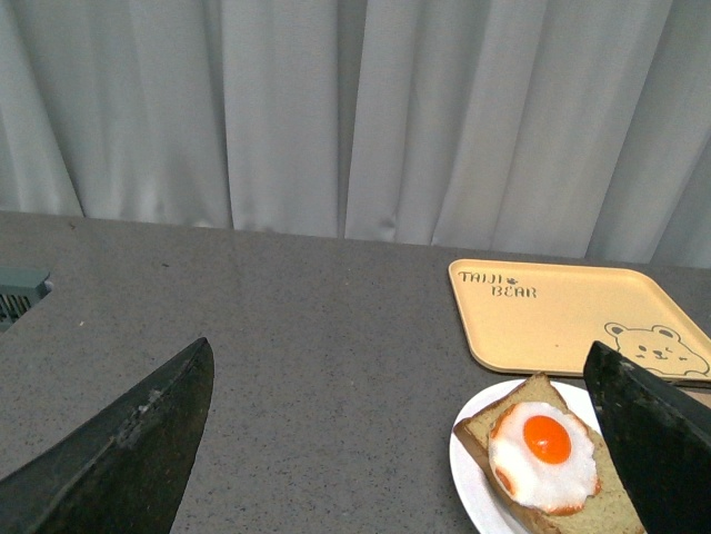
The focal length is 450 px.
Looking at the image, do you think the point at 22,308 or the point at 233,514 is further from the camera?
the point at 22,308

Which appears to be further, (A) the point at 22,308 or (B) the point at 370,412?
(A) the point at 22,308

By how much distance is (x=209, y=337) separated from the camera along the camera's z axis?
513 mm

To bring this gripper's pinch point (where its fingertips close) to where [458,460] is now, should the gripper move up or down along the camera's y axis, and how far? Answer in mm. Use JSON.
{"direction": "down", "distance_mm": 140}

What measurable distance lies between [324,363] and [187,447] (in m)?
0.408

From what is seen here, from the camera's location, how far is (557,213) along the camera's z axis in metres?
0.682

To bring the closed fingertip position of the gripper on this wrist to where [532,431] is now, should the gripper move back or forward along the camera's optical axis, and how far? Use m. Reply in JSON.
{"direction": "forward", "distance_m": 0.256}

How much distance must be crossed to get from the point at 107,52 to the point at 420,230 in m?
0.515

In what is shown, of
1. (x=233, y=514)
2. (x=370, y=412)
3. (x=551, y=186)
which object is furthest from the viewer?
(x=551, y=186)

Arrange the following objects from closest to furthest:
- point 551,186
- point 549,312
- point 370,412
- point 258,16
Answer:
point 370,412
point 258,16
point 549,312
point 551,186

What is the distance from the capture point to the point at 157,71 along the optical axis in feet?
1.922

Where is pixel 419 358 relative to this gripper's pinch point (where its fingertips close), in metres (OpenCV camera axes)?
(0.062, 0.078, 0.401)

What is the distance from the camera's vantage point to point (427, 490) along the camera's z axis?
0.369m

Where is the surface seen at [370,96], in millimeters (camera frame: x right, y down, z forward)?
(20, -235, 588)

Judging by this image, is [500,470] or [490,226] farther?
[490,226]

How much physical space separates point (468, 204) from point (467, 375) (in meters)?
0.292

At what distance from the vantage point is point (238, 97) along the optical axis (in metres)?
0.610

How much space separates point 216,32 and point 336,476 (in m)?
0.555

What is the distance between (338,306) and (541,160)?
0.362 metres

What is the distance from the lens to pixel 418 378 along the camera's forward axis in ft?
1.567

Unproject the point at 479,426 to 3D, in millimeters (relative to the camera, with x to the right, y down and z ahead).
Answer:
(105, 130, 375)

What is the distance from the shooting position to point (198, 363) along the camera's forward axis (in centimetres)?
8.9

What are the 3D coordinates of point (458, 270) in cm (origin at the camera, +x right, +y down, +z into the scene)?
(15.5, -0.4, 66.7)

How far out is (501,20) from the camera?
531mm

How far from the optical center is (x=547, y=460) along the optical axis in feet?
1.123

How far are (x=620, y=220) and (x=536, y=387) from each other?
0.453 m

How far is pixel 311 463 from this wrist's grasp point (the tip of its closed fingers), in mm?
320
